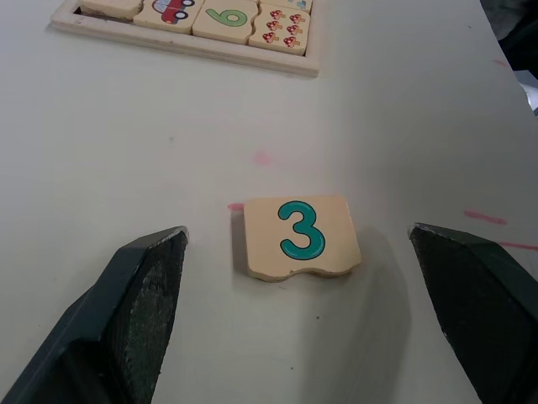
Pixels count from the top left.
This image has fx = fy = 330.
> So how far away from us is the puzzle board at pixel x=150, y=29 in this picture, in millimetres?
Estimated at 154 millimetres.
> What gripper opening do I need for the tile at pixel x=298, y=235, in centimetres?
roughly 3.5 centimetres
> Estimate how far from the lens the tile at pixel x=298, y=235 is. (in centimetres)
Roughly 10.6 centimetres from the viewpoint.
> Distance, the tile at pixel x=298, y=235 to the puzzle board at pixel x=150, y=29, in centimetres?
Best guess: 12.3 centimetres.
